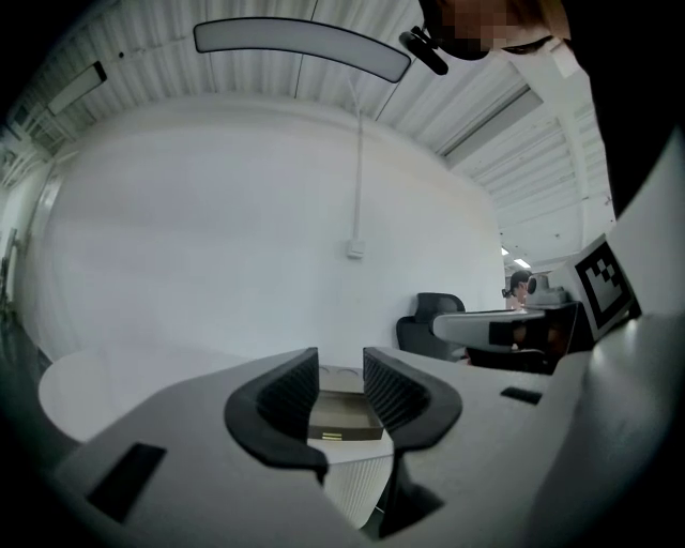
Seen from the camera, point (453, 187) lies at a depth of 138.7 cm.
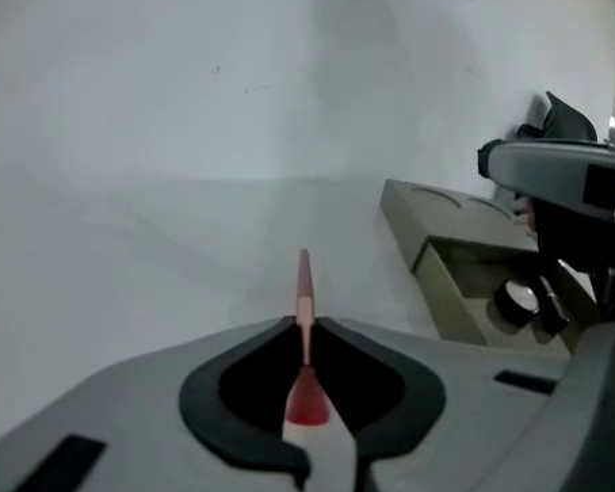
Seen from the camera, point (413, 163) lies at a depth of 42.4 cm.
